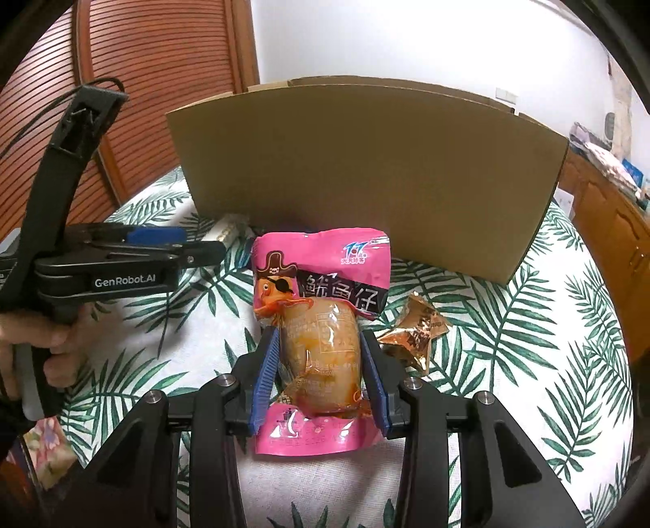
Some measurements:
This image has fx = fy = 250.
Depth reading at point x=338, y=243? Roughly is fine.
0.12 m

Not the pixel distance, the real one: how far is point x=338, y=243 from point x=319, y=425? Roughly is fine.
0.09 m

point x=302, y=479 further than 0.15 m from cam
no

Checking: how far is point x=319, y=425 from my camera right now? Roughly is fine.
0.09 m

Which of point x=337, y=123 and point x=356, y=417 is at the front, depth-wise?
point x=356, y=417

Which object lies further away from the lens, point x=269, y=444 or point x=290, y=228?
point x=290, y=228

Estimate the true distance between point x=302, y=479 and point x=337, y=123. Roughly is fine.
0.19 m

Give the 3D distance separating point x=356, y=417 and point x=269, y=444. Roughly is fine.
0.04 m

